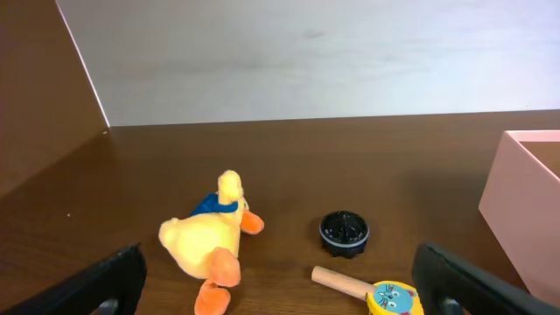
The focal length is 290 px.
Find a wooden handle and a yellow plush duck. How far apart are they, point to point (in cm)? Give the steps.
Wooden handle: at (346, 284), depth: about 25.9 cm
Yellow plush duck: at (199, 239), depth: about 26.7 cm
Offset across the image: about 14.3 cm
Depth offset = 26.7 - 25.9 = 0.8 cm
Distance = sqrt(offset across the image^2 + depth offset^2) = sqrt(14.3^2 + 0.8^2) = 14.3 cm
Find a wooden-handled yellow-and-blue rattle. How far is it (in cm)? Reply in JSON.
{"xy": [391, 297], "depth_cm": 23.8}
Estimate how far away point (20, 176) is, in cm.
50.4
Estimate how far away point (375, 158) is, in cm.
45.9
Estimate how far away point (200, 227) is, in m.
0.273
